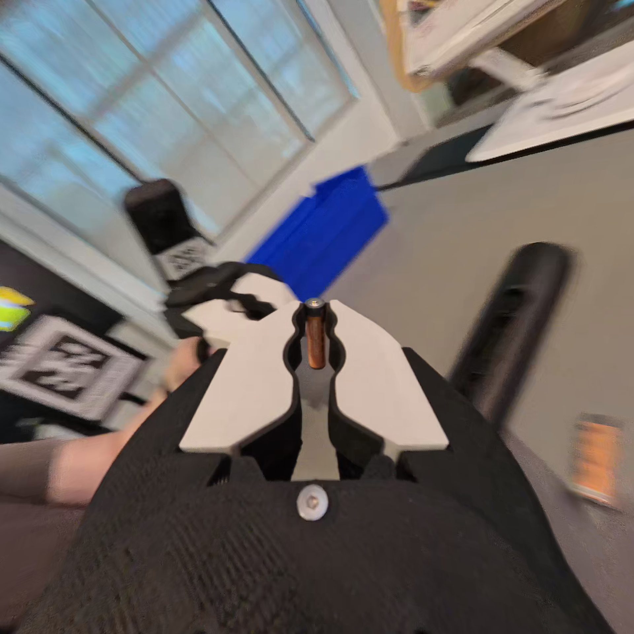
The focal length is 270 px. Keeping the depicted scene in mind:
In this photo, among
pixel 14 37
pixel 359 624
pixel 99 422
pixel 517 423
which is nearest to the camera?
pixel 359 624

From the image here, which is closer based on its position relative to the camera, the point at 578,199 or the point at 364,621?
the point at 364,621

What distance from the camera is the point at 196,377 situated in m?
0.083

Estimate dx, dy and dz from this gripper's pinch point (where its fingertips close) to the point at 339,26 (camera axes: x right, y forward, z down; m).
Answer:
(0.231, 2.515, -2.895)

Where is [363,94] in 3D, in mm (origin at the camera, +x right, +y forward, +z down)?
(509, 2917, -2439)

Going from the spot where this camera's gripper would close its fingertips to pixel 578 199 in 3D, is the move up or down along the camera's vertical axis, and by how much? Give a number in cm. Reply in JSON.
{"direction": "up", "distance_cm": 9.7}

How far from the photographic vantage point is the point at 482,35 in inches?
10.13

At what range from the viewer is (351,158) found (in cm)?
305.4

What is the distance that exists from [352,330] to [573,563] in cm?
14.9

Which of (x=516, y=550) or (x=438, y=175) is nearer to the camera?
(x=516, y=550)

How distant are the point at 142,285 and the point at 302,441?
286.1cm

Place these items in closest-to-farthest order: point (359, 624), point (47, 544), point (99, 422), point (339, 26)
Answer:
point (359, 624)
point (47, 544)
point (99, 422)
point (339, 26)

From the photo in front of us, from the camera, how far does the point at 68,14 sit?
2025mm

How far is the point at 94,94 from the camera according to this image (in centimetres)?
218.4

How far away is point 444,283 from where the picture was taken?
27.8 cm

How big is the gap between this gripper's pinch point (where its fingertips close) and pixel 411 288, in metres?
0.199

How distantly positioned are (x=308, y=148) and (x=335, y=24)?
112.9 cm

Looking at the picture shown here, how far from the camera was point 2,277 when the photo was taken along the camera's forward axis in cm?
108.7

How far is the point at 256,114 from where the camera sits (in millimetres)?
2656

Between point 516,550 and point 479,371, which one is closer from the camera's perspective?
point 516,550

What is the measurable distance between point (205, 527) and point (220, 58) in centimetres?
350.9

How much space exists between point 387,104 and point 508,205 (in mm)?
3572

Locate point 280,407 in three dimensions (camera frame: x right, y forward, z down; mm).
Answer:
(-10, 73, 25)

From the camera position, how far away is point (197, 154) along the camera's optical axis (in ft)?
8.368

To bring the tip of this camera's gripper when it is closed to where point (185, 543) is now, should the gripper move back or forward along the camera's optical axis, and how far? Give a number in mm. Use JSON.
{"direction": "back", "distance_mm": 100}

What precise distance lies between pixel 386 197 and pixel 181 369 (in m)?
0.480

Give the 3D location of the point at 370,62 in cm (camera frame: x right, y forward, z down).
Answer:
(55.2, 273.8, -262.2)
